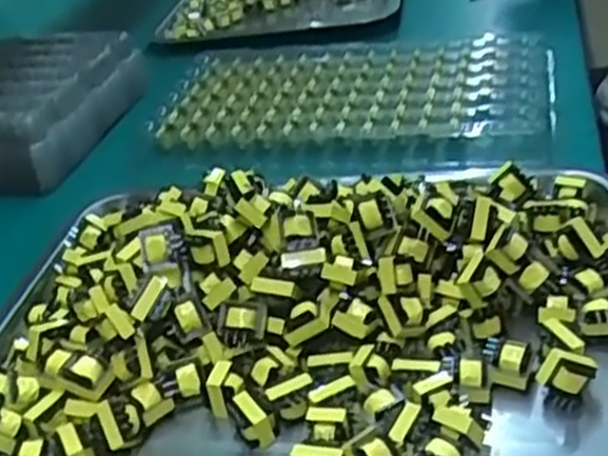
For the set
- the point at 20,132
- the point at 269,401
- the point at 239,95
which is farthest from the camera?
the point at 239,95

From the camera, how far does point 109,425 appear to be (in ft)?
1.402

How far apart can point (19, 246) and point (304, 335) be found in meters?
0.383

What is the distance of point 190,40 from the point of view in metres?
0.953

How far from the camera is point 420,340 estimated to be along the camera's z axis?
0.450 meters

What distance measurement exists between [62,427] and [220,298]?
0.107 metres

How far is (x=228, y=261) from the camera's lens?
47.1cm

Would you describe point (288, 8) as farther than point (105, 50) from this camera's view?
Yes

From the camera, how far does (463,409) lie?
1.321 ft

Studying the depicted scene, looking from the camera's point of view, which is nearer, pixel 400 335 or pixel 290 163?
pixel 400 335

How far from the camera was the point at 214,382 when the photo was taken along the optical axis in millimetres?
449

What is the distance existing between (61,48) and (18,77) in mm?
61

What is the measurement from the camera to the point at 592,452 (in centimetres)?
38.9

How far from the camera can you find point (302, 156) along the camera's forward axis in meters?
0.694

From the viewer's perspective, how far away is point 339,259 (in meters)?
0.463

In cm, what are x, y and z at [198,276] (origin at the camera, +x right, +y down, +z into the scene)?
(-6.1, 2.8, 48.8)

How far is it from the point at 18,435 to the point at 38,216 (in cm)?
32.2

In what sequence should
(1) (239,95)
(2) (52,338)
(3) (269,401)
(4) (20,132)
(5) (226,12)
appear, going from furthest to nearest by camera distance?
(5) (226,12) > (1) (239,95) > (4) (20,132) > (2) (52,338) > (3) (269,401)

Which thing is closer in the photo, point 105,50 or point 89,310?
point 89,310

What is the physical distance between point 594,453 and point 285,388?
15.5 centimetres

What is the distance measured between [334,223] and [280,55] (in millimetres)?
404

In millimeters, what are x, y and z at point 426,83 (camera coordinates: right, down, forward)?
(109, -129, 741)

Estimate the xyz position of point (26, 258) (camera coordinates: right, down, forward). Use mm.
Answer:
(-246, 27, 746)
